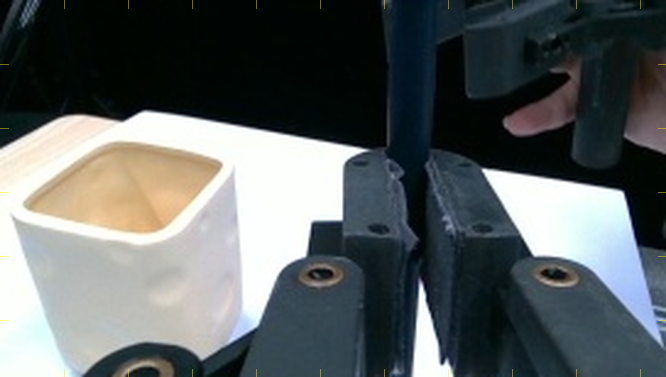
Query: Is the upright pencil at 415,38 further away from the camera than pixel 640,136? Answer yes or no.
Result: no
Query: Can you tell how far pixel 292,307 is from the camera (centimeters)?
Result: roughly 6.1 centimetres
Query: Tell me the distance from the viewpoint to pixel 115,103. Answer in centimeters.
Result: roughly 134.4 centimetres
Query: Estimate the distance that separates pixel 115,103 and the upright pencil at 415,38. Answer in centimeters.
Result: roughly 138.6 centimetres
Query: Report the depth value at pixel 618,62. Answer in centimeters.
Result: roughly 23.2 centimetres
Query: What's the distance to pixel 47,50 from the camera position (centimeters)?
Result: roughly 125.3 centimetres
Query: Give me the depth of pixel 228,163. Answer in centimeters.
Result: roughly 27.8 centimetres
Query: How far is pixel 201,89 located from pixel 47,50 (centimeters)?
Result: roughly 40.0 centimetres
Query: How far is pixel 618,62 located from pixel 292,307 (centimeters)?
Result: roughly 22.8 centimetres
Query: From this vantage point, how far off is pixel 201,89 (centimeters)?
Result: roughly 115.0 centimetres
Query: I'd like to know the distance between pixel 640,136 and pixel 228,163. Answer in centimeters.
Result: roughly 21.9 centimetres
